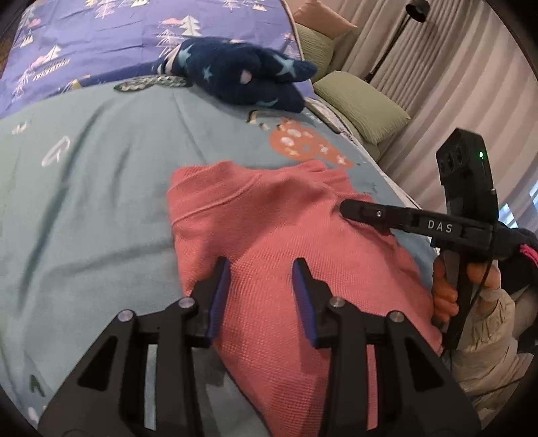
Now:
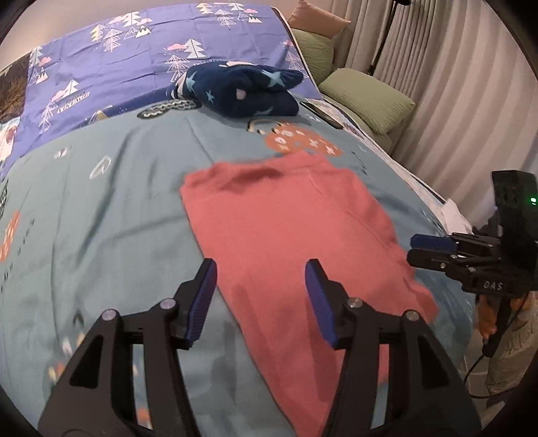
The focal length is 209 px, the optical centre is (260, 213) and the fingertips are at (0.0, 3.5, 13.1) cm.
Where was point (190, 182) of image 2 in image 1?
[173, 184]
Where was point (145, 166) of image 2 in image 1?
[113, 156]
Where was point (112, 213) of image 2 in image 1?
[63, 227]
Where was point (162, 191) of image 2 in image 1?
[132, 194]
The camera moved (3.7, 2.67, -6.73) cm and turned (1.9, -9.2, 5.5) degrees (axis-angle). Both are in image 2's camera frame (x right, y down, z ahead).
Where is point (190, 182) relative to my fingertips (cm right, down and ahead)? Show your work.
Same point in image 1: (173, 184)
Lens distortion: small
With the camera's turn undone = (173, 184) rotated by (-1.9, 9.2, -5.5) degrees = (209, 199)
Parallax in x = 209 - 190 = 19 px
Pixels from centre = 209 - 260 = -51 px
Depth = (focal length · move right - pixels from centre · move ahead) / parallax = (209 · 3.7 - (-51) · (-6.73)) / 19 = (773.3 - 343.23) / 19 = 430.07 / 19 = 22.6 cm
Right of the camera ≈ -8.0 cm
Down from the camera ≈ -3.5 cm
From the fingertips = (right, down, depth) - fingertips = (-8.0, -3.5, 22.6) - (0.0, 3.5, 13.1) = (-8.0, -7.0, 9.5) cm
Between the fingers? no
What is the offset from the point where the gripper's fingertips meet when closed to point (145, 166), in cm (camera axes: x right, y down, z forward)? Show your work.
Same point in image 1: (113, 156)
Lens distortion: significant, but it mostly cancels in the depth
With the camera's turn undone = (113, 156) rotated by (-1.9, 9.2, -5.5) degrees = (155, 180)
Parallax in y = 180 - 166 = 14 px
Pixels from centre = 180 - 213 = -33 px
Depth = (focal length · move down - pixels from centre · move ahead) / parallax = (209 · 2.67 - (-33) · (-6.73)) / 14 = (558.03 - 222.09) / 14 = 335.94 / 14 = 24.0 cm
Right of the camera ≈ -15.1 cm
Down from the camera ≈ -6.2 cm
From the fingertips = (right, down, depth) - fingertips = (-15.1, -6.2, 24.0) - (0.0, 3.5, 13.1) = (-15.1, -9.7, 10.9) cm
Between the fingers? no
